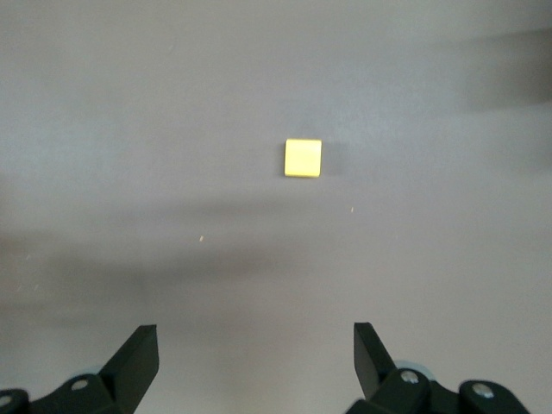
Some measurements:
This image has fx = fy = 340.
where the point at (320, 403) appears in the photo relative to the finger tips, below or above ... below
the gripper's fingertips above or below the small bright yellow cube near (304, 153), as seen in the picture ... below
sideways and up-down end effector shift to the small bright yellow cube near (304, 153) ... 2 inches right, 4 inches up
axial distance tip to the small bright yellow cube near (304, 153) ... 13 inches
